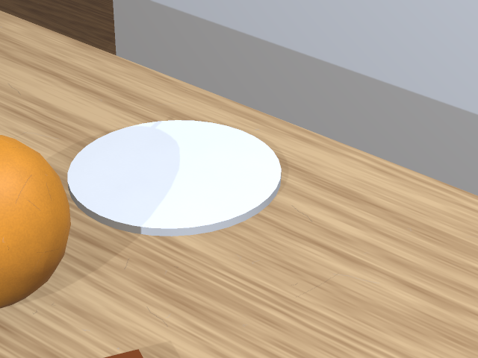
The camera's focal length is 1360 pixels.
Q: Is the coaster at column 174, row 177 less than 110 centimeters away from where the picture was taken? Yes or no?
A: yes
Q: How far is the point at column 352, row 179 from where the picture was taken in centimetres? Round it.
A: 65 centimeters
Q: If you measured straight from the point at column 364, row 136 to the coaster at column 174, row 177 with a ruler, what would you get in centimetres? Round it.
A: 50 centimeters
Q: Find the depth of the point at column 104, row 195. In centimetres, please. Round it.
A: 63 centimeters
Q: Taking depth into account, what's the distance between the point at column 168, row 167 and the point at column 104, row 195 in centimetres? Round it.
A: 4 centimeters
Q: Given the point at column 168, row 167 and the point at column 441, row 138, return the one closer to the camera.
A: the point at column 168, row 167
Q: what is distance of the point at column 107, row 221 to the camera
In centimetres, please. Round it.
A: 61 centimeters
